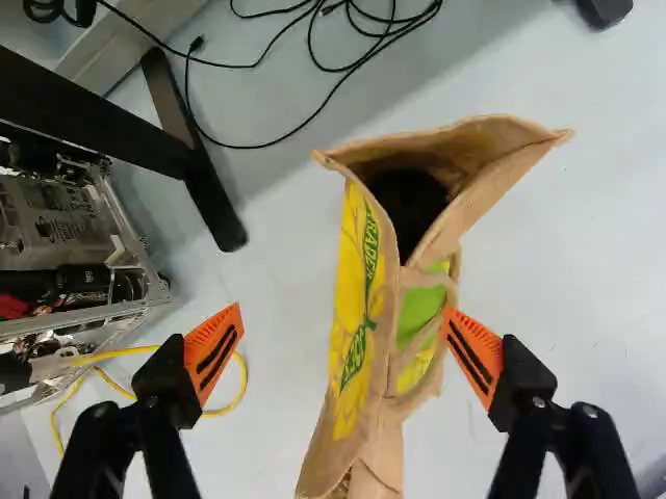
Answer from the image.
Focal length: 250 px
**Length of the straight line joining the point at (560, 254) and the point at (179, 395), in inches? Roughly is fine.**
Roughly 23 in in a straight line.

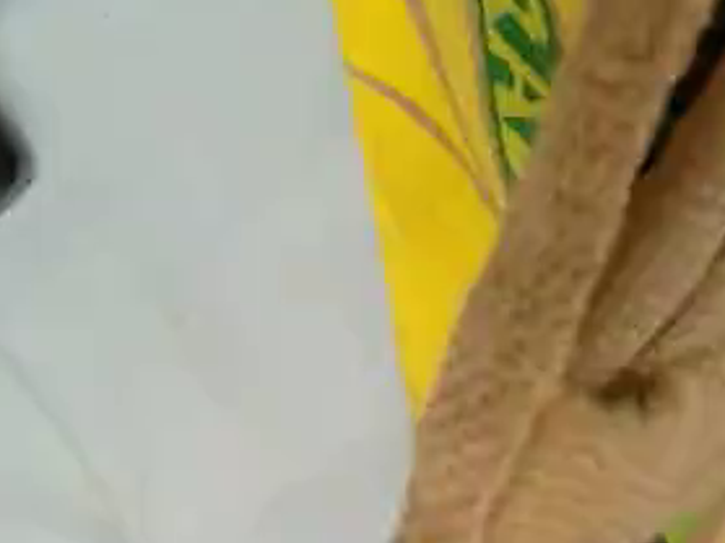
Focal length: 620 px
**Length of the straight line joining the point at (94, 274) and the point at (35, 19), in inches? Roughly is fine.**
Roughly 6 in in a straight line.

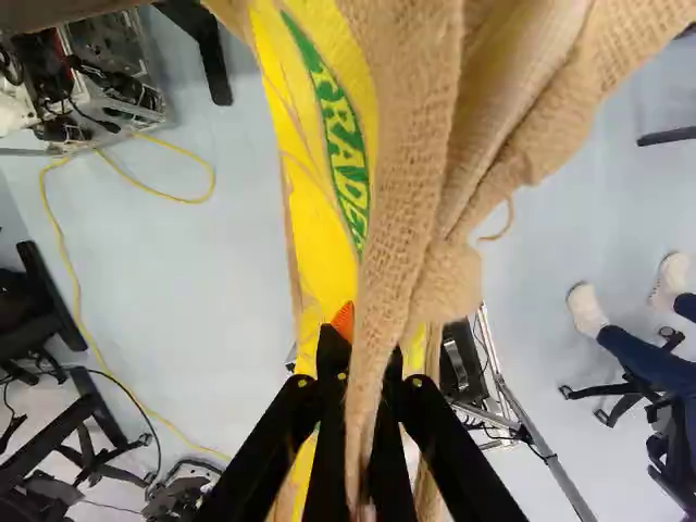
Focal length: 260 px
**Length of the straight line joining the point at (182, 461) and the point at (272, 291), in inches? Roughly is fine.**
Roughly 53 in in a straight line.

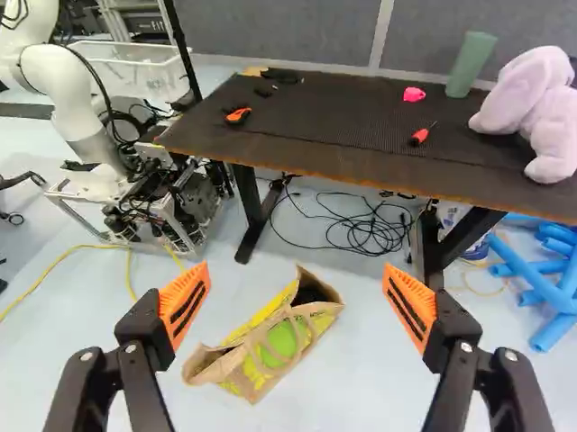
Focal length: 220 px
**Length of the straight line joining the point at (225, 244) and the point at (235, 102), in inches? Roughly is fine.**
Roughly 27 in in a straight line.

